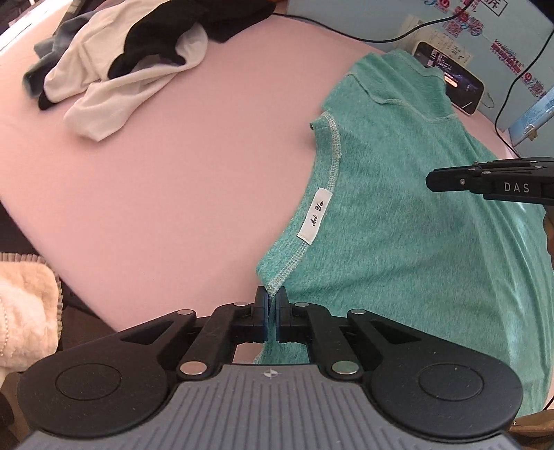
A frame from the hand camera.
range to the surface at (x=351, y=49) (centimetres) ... 30.4
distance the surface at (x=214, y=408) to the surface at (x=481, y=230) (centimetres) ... 32.5
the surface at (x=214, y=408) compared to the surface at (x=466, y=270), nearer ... surface at (x=214, y=408)
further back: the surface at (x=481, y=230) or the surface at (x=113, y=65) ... surface at (x=481, y=230)
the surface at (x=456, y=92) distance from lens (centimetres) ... 29.6
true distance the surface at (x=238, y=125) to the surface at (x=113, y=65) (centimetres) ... 15.2
